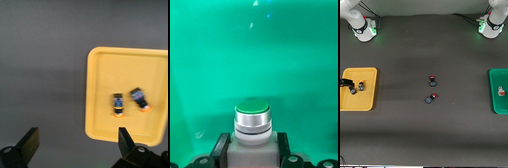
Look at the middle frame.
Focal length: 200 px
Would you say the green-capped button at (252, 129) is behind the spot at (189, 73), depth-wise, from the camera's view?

nope

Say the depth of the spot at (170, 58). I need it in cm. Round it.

Roughly 16cm from the viewpoint.

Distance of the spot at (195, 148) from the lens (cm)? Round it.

It's 20cm away.

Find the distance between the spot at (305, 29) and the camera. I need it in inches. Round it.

Approximately 6in.

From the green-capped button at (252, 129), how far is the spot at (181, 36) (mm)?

Straight line: 87mm.

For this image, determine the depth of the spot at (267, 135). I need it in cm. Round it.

Its depth is about 15cm.

